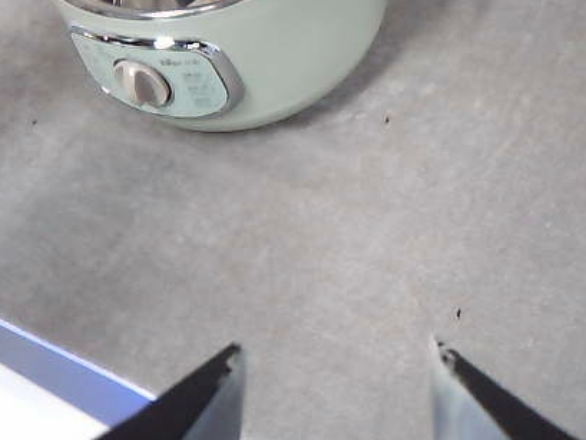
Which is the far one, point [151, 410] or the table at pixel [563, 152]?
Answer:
table at pixel [563, 152]
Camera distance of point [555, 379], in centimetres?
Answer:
37.4
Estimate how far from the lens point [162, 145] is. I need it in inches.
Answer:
20.6
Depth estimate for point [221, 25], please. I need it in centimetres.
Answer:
40.4
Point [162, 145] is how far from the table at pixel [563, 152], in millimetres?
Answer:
304
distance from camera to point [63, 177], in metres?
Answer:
0.530
